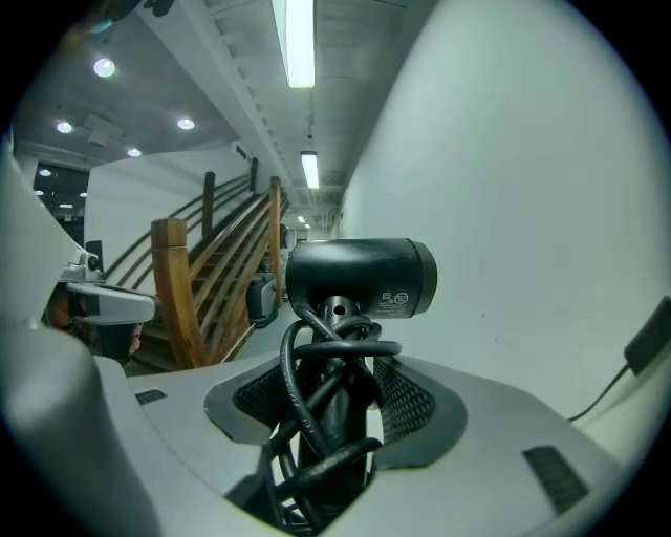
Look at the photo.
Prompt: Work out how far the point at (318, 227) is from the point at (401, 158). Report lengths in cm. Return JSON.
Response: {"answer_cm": 440.9}

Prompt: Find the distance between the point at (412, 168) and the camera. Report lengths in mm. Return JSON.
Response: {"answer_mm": 589}

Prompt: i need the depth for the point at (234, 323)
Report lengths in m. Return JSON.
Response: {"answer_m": 1.474}

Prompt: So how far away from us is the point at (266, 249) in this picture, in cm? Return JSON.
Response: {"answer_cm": 244.7}

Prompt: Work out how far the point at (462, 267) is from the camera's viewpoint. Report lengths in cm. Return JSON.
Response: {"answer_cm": 36.5}

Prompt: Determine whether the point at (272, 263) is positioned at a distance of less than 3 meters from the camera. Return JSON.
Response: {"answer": true}

